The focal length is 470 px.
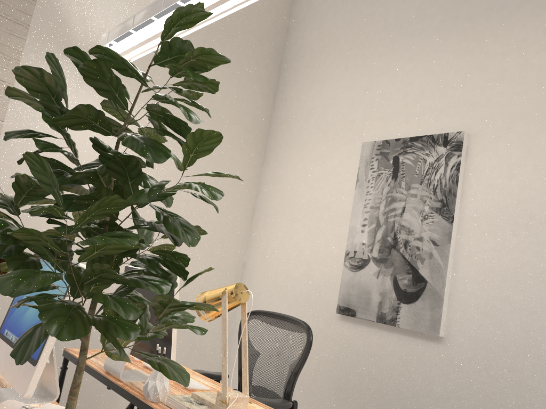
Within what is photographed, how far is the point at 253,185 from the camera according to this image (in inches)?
159

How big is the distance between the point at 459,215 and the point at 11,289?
8.25ft

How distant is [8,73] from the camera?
2.76 metres

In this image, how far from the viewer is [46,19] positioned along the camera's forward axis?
2.90m

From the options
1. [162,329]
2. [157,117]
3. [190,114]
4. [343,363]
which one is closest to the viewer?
[190,114]

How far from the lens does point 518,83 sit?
2.63 meters

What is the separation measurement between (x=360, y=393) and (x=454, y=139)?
64.3 inches

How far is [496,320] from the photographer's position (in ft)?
7.97

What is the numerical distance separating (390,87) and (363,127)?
324mm

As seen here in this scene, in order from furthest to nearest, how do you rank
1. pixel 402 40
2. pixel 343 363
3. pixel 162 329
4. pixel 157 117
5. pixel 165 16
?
1. pixel 402 40
2. pixel 343 363
3. pixel 165 16
4. pixel 157 117
5. pixel 162 329

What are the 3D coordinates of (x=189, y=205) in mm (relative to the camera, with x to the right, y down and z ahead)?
(-640, -50, 3603)

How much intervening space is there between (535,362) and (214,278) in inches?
90.4

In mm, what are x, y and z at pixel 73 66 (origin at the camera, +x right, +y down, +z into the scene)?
(-1271, -924, 3009)

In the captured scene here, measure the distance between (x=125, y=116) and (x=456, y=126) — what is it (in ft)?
7.53

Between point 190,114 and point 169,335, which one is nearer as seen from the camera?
point 190,114

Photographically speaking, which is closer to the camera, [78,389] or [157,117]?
[78,389]

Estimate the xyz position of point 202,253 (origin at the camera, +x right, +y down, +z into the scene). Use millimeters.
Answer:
(-552, 324, 3691)

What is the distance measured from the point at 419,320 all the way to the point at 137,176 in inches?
88.5

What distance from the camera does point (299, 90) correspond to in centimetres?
398

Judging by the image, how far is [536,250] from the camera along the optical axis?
237 cm

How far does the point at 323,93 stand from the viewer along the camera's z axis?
3750 millimetres

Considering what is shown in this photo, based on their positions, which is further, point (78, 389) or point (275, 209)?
point (275, 209)

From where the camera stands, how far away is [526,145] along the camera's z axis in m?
2.52
